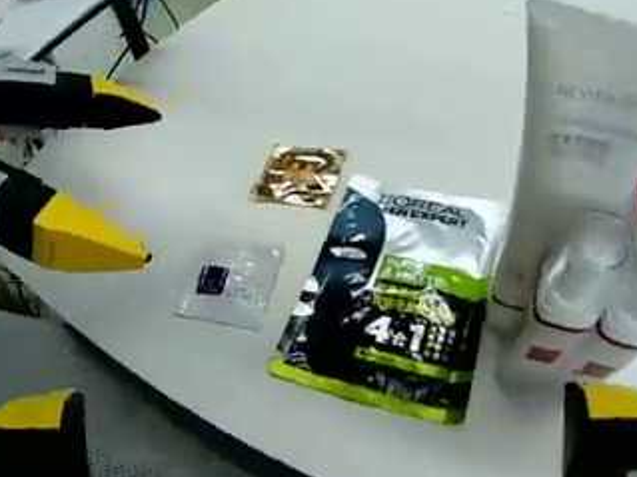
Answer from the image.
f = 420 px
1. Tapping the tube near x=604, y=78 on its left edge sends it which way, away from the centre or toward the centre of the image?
Away from the centre.
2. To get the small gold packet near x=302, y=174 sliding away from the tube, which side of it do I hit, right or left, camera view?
Right.
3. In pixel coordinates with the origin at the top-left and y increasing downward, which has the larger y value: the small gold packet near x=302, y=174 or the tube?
The small gold packet.
